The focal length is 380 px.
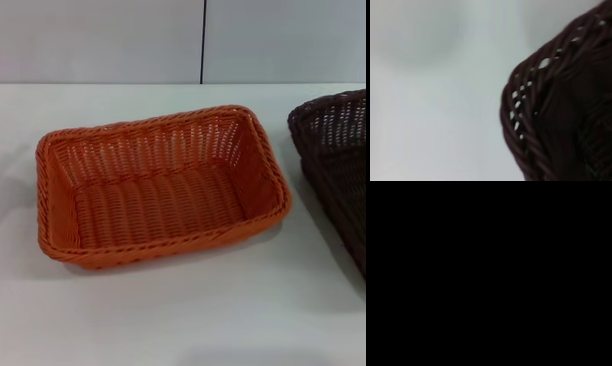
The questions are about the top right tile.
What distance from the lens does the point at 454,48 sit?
29.5 centimetres

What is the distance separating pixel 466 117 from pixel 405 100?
5.0cm

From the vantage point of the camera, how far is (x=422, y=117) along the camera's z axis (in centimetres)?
29.4

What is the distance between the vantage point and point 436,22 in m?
0.298

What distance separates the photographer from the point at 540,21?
288mm

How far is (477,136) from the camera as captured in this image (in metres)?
0.287

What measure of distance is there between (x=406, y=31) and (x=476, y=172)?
122 mm

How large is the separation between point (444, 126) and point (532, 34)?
96 mm

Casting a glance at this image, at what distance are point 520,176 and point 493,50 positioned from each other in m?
0.096

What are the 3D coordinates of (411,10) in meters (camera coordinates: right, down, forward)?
(-0.063, -0.064, 0.301)

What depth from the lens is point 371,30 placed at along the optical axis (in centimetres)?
30.4

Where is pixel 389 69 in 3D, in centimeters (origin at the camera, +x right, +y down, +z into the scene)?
(-8.0, -1.7, 30.0)

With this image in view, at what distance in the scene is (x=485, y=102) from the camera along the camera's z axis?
288 millimetres

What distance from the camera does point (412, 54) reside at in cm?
29.8

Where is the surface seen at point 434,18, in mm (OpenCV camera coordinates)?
(-45, -57, 298)

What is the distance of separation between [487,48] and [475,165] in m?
0.088

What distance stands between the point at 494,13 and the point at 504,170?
11.9 centimetres

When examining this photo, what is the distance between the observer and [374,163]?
0.295 metres
